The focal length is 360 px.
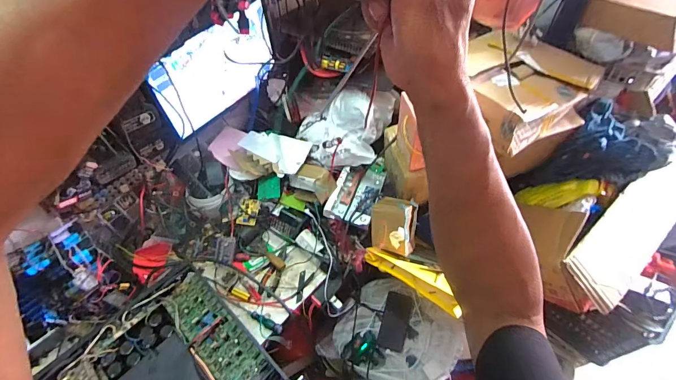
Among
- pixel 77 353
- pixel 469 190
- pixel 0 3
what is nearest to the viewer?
pixel 0 3

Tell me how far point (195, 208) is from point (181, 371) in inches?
18.57

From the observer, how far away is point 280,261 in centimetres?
106.3

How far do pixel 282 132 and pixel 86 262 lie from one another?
24.47 inches

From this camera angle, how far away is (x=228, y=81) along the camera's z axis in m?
1.12

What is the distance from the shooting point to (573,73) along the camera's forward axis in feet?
3.30

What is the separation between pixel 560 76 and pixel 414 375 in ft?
3.03

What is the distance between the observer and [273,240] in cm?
111.2

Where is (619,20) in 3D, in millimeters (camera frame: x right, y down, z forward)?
(740, -445, 941)

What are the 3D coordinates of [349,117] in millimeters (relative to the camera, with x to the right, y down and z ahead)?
(34, -220, 1095)

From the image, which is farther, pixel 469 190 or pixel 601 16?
pixel 601 16

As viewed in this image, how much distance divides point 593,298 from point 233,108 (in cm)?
115.3

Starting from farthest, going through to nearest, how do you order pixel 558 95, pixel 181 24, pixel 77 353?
pixel 558 95 > pixel 77 353 > pixel 181 24

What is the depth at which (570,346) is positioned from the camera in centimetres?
119.5

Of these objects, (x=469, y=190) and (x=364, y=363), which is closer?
(x=469, y=190)

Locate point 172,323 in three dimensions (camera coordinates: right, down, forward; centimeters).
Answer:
(-42.0, 33.8, 91.0)

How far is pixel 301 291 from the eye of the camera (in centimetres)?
102.2

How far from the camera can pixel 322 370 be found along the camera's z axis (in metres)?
1.25

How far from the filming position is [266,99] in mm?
1168

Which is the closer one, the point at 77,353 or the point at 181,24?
the point at 181,24

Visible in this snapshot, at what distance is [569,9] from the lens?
101.8 cm

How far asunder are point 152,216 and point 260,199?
32.7 centimetres

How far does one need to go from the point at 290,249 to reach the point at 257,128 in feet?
1.35
